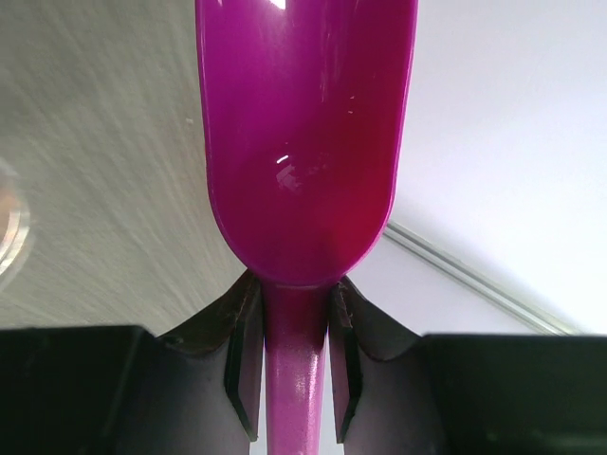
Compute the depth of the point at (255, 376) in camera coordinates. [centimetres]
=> about 9.7 centimetres
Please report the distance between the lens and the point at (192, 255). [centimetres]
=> about 40.5 centimetres
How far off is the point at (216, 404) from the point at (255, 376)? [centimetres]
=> about 3.7 centimetres
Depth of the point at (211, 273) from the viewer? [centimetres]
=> about 46.8 centimetres
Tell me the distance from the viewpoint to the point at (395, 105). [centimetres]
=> about 10.6 centimetres
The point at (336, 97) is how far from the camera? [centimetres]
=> about 10.7 centimetres
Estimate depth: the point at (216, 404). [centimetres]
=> about 6.1 centimetres
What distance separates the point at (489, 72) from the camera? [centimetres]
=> about 45.0 centimetres
